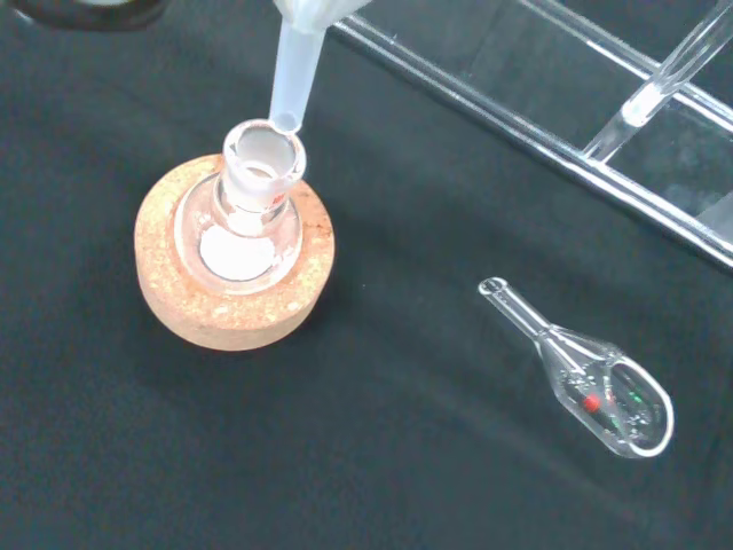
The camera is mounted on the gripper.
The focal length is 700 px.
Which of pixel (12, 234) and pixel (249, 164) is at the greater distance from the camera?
pixel (12, 234)
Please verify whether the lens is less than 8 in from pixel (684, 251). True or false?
false
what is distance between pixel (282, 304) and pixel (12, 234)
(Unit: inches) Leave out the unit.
4.5
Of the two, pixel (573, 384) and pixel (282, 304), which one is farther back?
pixel (573, 384)
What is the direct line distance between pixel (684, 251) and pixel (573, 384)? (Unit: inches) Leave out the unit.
4.6
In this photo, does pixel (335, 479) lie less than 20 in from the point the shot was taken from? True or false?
true
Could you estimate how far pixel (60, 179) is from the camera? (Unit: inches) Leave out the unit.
11.9
